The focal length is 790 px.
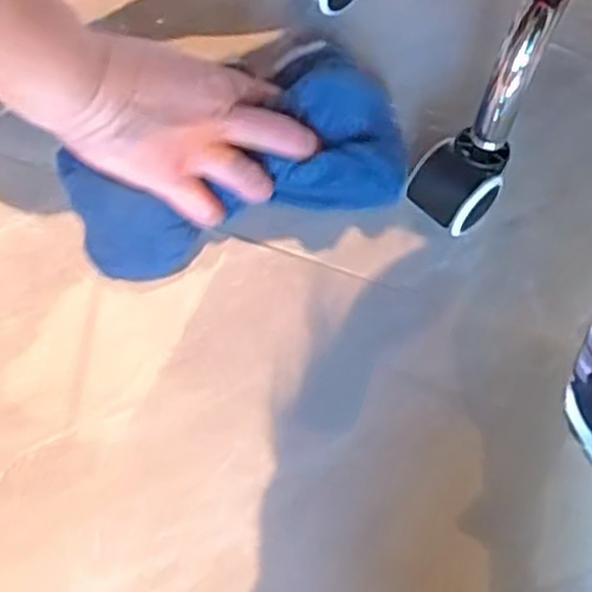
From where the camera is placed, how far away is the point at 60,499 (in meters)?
0.426

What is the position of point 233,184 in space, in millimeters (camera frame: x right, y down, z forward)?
(-36, -64, 457)

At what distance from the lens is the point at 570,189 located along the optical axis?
1.688 feet

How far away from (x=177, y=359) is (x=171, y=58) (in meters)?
0.171

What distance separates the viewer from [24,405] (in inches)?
17.57

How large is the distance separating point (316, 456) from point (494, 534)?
0.102 m

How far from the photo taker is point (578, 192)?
513 mm

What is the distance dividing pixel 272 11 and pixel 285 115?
0.452 feet

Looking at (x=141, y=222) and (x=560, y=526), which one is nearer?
(x=560, y=526)

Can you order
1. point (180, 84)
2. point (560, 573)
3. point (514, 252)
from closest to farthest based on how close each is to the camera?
point (560, 573), point (180, 84), point (514, 252)

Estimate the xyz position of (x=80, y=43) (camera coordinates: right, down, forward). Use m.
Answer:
(-0.111, -0.131, 0.411)

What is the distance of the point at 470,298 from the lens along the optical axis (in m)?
0.484

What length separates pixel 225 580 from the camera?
0.407m

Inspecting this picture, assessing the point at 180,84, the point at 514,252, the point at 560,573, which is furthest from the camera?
the point at 514,252

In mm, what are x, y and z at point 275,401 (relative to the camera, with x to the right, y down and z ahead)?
(-11, 59, 450)

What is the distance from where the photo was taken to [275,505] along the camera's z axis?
1.391ft

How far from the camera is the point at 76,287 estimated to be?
1.566 ft

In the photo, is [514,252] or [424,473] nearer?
[424,473]

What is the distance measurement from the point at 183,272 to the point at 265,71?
0.501 feet

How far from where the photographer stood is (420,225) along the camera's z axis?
0.504 meters

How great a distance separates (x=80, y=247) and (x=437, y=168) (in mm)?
222

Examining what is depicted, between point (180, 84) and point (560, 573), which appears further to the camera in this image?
point (180, 84)
